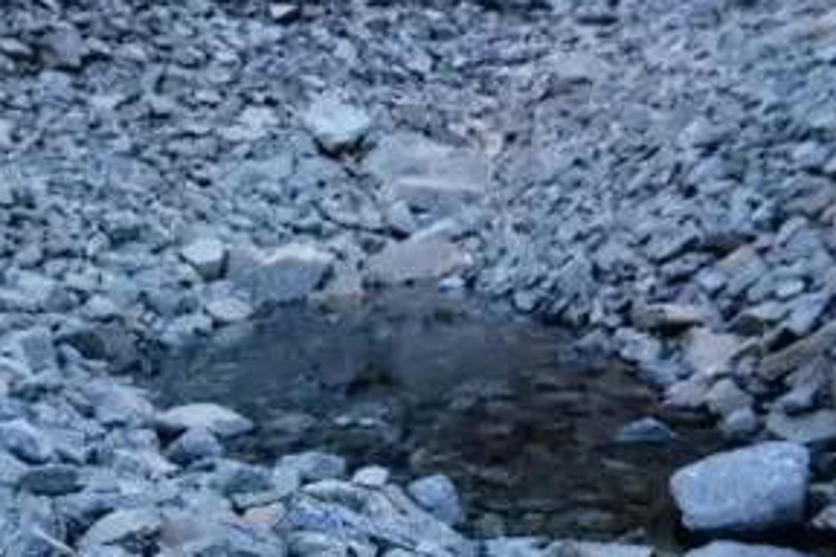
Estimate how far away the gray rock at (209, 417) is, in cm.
385.7
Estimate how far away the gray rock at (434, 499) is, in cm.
320.5
